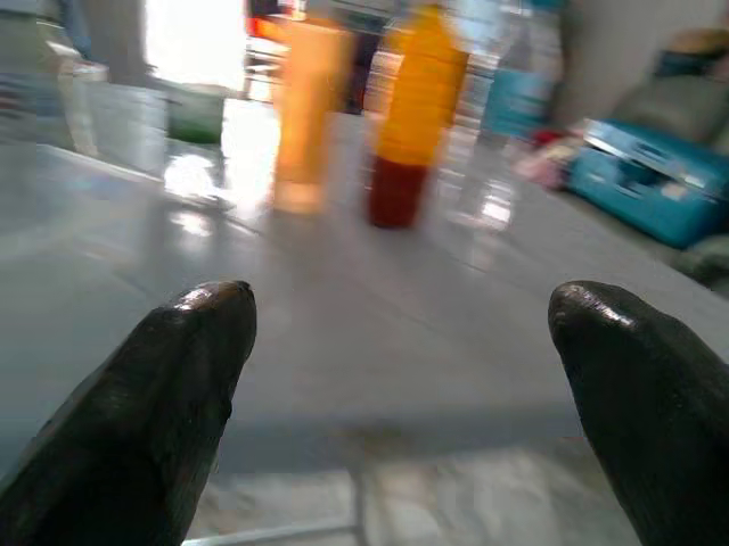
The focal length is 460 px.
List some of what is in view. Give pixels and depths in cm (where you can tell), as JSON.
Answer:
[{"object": "clear bottle", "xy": [507, 102]}, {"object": "tall orange bottle", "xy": [305, 108], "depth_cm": 37.1}, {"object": "blue bin", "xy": [649, 183]}]

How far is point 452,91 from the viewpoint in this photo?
37.3cm

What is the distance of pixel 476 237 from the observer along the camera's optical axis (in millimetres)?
443

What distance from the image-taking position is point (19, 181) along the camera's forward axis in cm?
36.9

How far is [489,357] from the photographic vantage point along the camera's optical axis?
26.9 centimetres

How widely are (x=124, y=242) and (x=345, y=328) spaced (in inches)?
6.51

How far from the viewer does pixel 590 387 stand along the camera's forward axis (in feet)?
0.28

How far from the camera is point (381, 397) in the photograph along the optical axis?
8.86 inches

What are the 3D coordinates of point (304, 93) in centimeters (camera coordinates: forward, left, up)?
(36.6, 4.8, 13.7)

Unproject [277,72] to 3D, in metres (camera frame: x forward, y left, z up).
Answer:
(0.365, 0.069, 0.154)

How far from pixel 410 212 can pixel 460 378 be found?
8.21 inches

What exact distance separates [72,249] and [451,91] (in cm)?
29.9

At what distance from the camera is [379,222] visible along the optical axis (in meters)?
0.42

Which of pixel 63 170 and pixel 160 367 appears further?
pixel 63 170

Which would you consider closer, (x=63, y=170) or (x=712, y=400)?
(x=712, y=400)

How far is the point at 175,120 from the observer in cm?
35.9

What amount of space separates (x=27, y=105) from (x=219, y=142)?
0.13 metres

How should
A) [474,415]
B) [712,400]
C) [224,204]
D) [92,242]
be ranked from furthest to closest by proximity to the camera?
1. [224,204]
2. [92,242]
3. [474,415]
4. [712,400]
